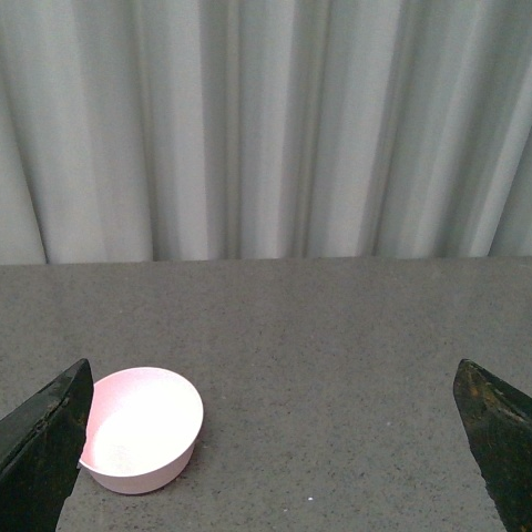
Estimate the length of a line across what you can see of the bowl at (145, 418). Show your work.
Real size ≈ 11.9 cm
Edges: (130, 494), (155, 368)
Size in the image = √((155 - 130)² + (494 - 368)²) = 128 px
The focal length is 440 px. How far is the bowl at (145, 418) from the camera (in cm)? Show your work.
Depth = focal length × real size / size in the image = 440 × 11.9 / 128 = 40.9 cm
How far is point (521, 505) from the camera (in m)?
0.079
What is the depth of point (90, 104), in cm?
58.7
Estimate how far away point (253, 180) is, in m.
0.696
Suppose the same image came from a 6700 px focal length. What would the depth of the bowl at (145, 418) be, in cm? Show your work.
Depth = focal length × real size / size in the image = 6700 × 11.9 / 128 = 622.9 cm
